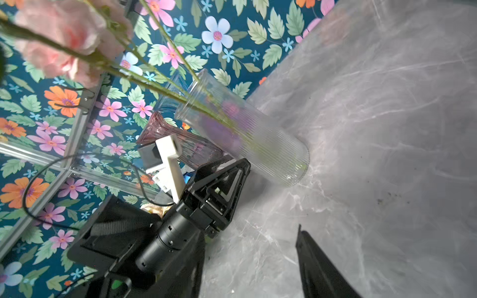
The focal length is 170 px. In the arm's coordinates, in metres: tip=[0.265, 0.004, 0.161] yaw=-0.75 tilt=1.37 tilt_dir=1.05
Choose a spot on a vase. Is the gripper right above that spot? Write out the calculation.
Vase: at (222, 117)
Where the gripper would land: (359, 275)
Offset right in the image ~ -0.041 m
Offset up in the image ~ 0.145 m
Image right, in the arm's axes = (cos(yaw), sin(yaw)) = (cos(-0.75), sin(-0.75)) = (0.732, -0.682)
Image up, in the arm's axes = (-sin(yaw), cos(yaw)) = (0.682, 0.732)
Move = offset right * image right + offset up * image up = -0.041 * (0.732, -0.682) + 0.145 * (0.682, 0.732) = (0.069, 0.134) m
New position = tip + move = (0.265, 0.004) + (0.069, 0.134) = (0.334, 0.138) m
Length of the move = sqrt(0.069**2 + 0.134**2) = 0.151 m
Lined up (within 0.02 m)? 0.151 >= 0.02, so no
